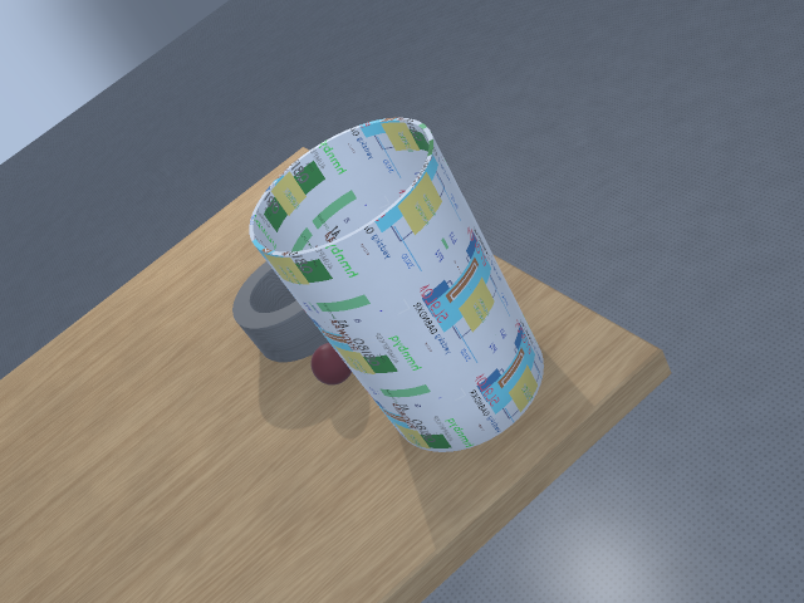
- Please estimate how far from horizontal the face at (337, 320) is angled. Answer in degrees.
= 89
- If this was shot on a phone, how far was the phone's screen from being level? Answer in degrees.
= 55
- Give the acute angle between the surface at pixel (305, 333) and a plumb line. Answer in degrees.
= 0
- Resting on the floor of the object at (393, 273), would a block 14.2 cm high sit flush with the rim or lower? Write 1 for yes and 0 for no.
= 1
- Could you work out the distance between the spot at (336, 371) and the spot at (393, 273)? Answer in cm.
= 22.1
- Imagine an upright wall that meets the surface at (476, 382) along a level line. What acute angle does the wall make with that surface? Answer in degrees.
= 1
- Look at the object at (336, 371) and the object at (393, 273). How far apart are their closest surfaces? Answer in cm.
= 4.5
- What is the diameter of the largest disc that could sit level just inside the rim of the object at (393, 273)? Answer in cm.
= 12.9
